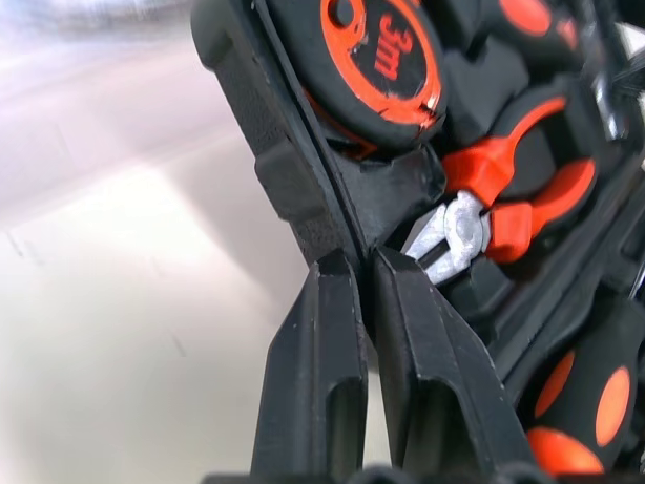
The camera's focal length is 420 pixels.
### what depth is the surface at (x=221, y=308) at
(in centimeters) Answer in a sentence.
The surface at (x=221, y=308) has a depth from the camera of 15.1cm.

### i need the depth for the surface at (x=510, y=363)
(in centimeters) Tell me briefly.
From the lens, the surface at (x=510, y=363) is about 10.0cm away.

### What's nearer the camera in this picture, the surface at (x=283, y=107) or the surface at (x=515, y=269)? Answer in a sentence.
Between the surface at (x=283, y=107) and the surface at (x=515, y=269), the lens is nearest to the surface at (x=283, y=107).

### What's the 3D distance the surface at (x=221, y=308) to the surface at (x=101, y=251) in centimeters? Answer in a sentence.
The direct distance between the surface at (x=221, y=308) and the surface at (x=101, y=251) works out to 5.1cm.

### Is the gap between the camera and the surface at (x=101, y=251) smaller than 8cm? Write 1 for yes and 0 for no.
0

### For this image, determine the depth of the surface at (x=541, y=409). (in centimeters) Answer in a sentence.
In camera coordinates, the surface at (x=541, y=409) has a depth of 11.7cm.

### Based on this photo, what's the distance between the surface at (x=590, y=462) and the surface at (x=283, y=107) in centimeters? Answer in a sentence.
The direct distance between the surface at (x=590, y=462) and the surface at (x=283, y=107) works out to 11.8cm.

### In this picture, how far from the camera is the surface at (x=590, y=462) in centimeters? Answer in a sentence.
Seen from the camera, the surface at (x=590, y=462) lies at a depth of 10.7cm.

